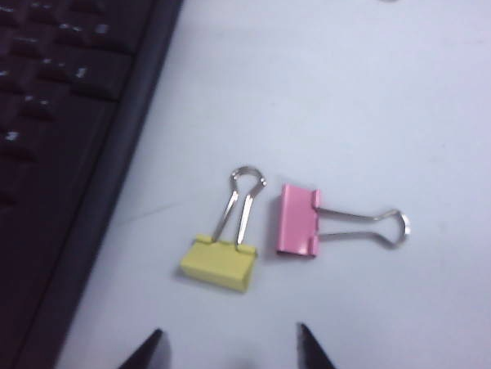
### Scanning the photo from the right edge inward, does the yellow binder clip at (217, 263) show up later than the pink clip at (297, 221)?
yes

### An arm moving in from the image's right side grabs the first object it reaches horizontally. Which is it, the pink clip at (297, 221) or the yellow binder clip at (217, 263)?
the pink clip

